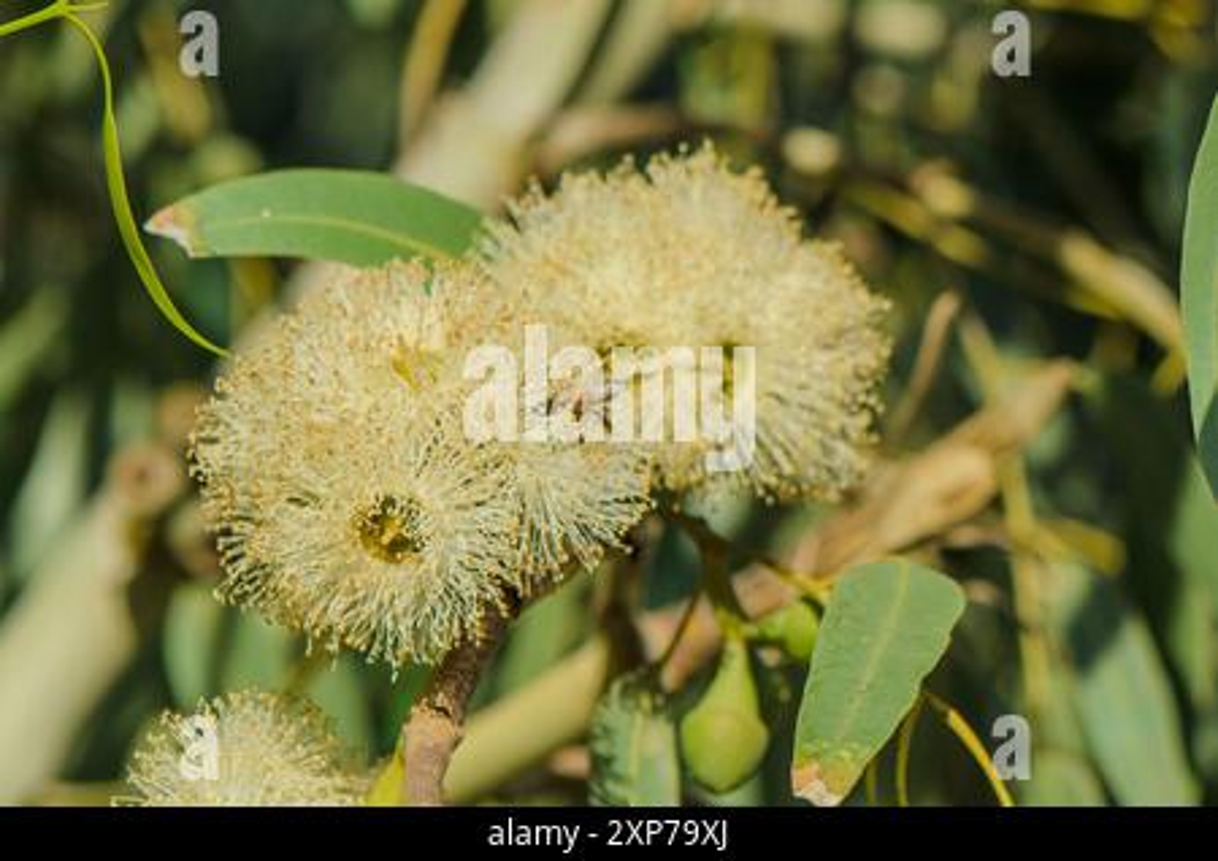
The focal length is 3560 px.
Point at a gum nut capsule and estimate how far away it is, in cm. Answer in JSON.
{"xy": [726, 724], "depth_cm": 46.8}
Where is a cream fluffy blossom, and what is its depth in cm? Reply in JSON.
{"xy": [388, 475], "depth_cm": 43.3}
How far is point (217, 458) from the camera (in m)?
0.441
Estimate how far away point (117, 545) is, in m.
0.637
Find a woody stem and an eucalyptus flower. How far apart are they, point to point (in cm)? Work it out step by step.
Woody stem: pixel (445, 713), depth ≈ 43.4 cm
Eucalyptus flower: pixel (707, 293), depth ≈ 47.4 cm
Gap in the image plane ≈ 6.2 cm
Depth gap = 47.4 - 43.4 = 4.0 cm
Distance = sqrt(gap in the image plane^2 + depth gap^2) = sqrt(6.2^2 + 4.0^2) = 7.4 cm
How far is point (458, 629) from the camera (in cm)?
43.4
